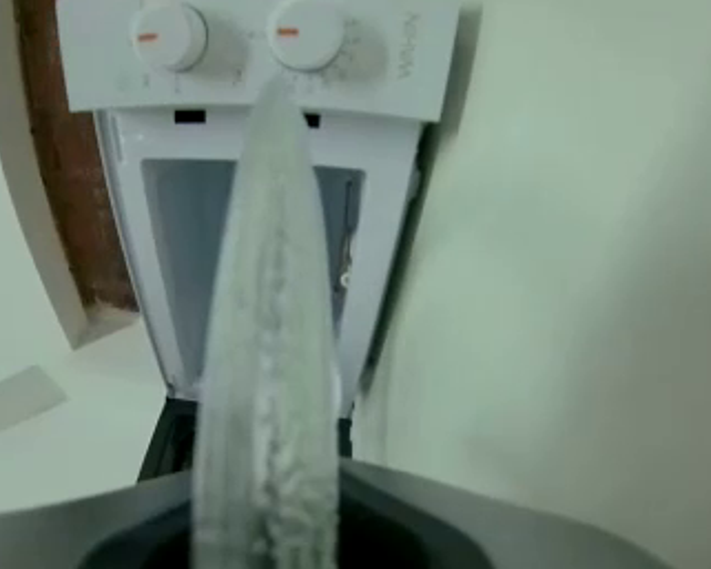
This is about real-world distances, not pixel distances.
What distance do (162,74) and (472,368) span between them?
0.236 m

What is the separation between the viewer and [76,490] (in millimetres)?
497

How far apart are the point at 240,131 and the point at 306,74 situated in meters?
0.068

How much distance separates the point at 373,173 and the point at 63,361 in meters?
0.834

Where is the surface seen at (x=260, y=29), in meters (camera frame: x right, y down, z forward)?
(-0.045, -0.137, 0.149)

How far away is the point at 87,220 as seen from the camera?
59.9 cm

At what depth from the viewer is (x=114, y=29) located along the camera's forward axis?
133mm

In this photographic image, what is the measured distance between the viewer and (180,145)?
20.8cm

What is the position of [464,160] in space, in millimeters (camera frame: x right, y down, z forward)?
(66, -73, 195)

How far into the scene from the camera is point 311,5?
139 millimetres

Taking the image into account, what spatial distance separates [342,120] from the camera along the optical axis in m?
0.208

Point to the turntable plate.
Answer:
(262, 370)

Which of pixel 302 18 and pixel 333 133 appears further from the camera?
pixel 333 133

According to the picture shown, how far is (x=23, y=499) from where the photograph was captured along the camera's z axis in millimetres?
426

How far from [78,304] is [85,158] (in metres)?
0.365

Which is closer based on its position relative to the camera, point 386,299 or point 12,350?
point 386,299

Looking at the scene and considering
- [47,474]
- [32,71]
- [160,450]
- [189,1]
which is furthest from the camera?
[47,474]

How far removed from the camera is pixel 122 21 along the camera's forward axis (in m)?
0.131
